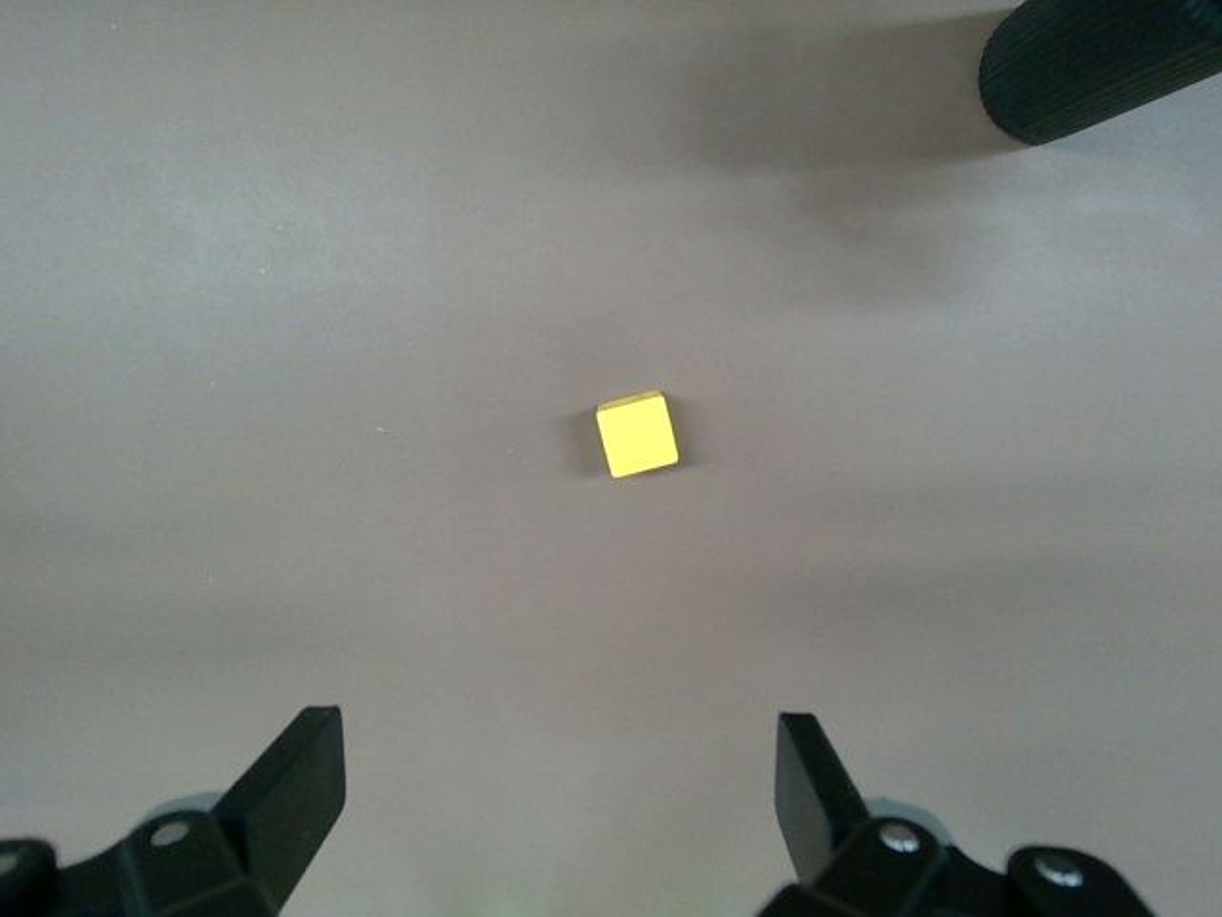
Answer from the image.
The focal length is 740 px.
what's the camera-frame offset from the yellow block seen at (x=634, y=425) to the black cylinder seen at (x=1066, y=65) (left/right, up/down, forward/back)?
24.9 cm right / 20.5 cm up / 9.6 cm back.
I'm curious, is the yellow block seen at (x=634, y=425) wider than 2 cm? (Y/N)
Y.
